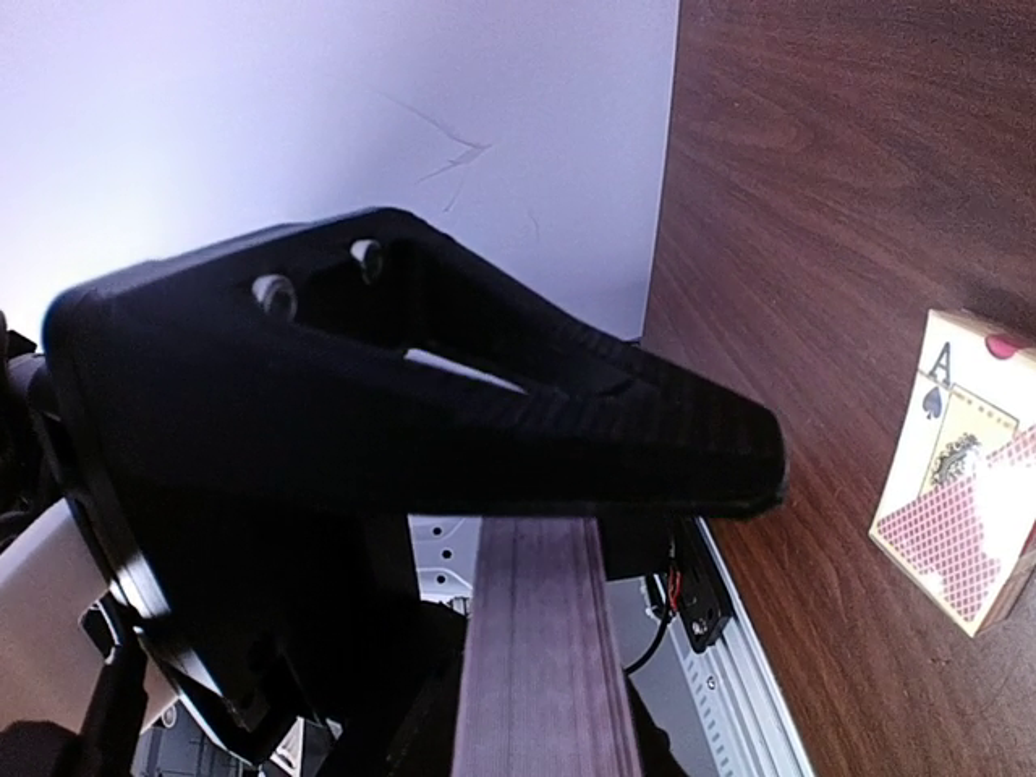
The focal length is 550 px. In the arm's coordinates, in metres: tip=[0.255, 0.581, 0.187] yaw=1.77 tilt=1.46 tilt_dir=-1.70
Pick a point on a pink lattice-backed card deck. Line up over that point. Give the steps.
Pink lattice-backed card deck: at (955, 518)
Spot straight below the gripper: (534, 678)
Offset right in the picture ≈ -0.031 m (as if seen from straight overhead; perspective puts the point's pixel right of the landing spot)
Offset up in the picture ≈ 0.004 m
Picture right, in the arm's axes = (cos(yaw), sin(yaw)) = (cos(1.77), sin(1.77)) = (-0.198, 0.980)
Picture up, in the arm's axes = (-sin(yaw), cos(yaw)) = (-0.980, -0.198)
Move = offset right × picture right + offset up × picture up = -0.031 × (-0.198, 0.980) + 0.004 × (-0.980, -0.198) = (0.002, -0.031) m
Goal = tip + move = (0.255, 0.581) + (0.002, -0.031) = (0.257, 0.550) m
Distance to move = √(0.002² + (-0.031)²) = 0.031 m
Lined up to begin with (within 0.02 m)? 0.031 ≥ 0.02, so no
